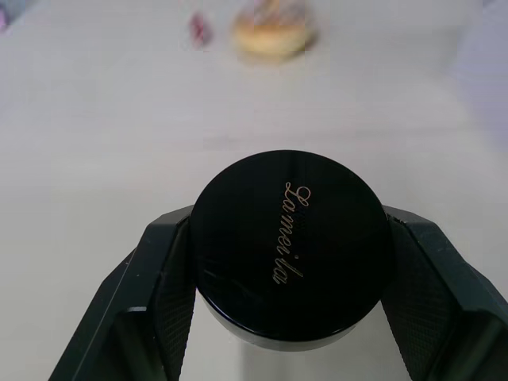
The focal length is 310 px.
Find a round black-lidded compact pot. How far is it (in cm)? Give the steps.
Position in the image: (290, 242)
Edges: (276, 150), (306, 349)
Apparent span = √((306 − 276)² + (349 − 150)²) = 201 px
Real span ≈ 4.9 cm
Distance from the camera = focal length × real span ÷ apparent span = 310 × 4.9 ÷ 201 = 7.6 cm
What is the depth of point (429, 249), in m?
0.065
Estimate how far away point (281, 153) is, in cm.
8.5
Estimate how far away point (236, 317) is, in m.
0.067
